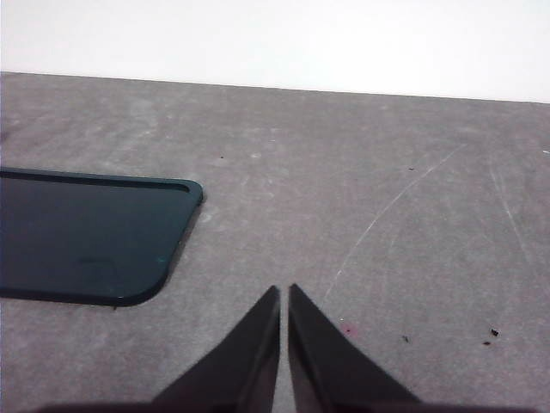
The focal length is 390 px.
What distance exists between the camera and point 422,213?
37.9 cm

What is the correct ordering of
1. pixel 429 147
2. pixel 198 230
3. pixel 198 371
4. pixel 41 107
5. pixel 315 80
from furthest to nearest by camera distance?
pixel 315 80, pixel 41 107, pixel 429 147, pixel 198 230, pixel 198 371

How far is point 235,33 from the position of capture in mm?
647

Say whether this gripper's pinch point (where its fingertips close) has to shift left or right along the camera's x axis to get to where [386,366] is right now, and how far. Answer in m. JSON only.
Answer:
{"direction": "right", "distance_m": 0.062}

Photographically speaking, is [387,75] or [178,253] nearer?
[178,253]

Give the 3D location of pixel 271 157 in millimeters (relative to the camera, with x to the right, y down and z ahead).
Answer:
(-13, -57, 468)

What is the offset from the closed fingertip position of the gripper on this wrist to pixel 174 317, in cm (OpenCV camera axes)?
(-7.3, 4.5, 13.7)

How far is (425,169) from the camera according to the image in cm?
46.1

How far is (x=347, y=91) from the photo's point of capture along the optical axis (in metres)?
0.688

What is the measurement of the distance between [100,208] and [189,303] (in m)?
0.148

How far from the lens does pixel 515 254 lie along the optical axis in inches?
13.11

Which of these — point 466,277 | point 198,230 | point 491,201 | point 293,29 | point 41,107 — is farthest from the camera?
point 293,29

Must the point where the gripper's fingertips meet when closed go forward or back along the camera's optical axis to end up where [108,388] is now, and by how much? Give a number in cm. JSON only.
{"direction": "forward", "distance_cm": 9.4}

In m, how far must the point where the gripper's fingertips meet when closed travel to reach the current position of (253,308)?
0.020

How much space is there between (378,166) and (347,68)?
0.281 metres

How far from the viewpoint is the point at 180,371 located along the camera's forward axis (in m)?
0.228

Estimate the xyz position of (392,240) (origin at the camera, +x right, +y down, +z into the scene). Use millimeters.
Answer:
(97, 31, 341)

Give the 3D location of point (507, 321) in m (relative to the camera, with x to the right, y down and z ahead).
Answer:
(0.156, 0.081, 0.270)

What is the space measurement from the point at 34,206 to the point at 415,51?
59.4 cm

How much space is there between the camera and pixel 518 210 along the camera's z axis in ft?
1.284

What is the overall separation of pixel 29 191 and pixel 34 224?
62 millimetres

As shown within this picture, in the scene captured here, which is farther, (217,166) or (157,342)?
(217,166)

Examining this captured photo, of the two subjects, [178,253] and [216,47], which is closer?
[178,253]

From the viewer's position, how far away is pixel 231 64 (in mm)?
674

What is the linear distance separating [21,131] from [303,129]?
368mm

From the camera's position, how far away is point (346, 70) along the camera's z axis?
0.670 m

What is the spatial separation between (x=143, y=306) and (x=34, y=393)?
7.7 centimetres
